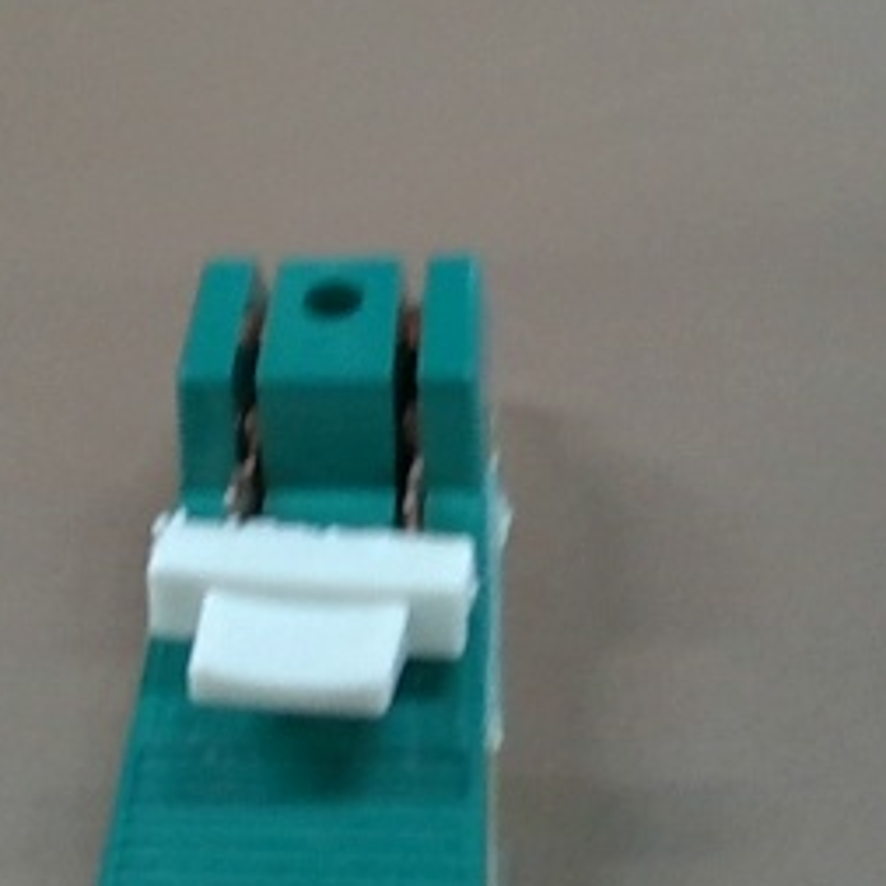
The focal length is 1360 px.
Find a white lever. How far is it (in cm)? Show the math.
Location: (309, 614)
Edge pixels: (152, 605), (462, 631)
Apparent size = √((462 - 152)² + (631 - 605)²) = 311 px
Actual size ≈ 3.7 cm
Depth = focal length · actual size / apparent size = 1360 · 3.7 / 311 = 16.2 cm
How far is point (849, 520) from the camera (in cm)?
21.9
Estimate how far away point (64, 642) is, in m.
0.213
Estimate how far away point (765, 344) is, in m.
0.250
